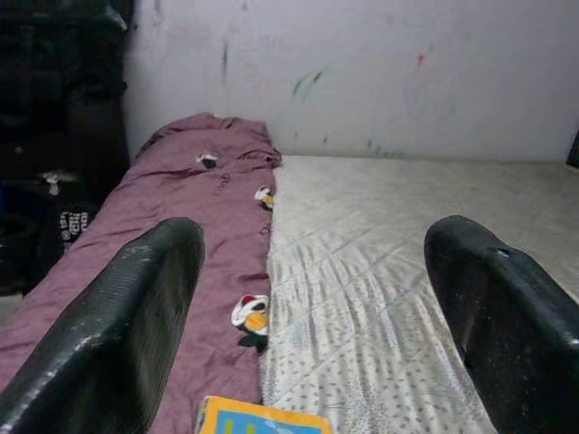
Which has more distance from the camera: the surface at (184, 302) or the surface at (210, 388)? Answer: surface at (210, 388)
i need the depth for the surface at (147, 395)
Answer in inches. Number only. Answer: 2.7
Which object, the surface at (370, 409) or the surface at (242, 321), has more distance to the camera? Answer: surface at (242, 321)
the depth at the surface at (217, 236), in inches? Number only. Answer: 33.4
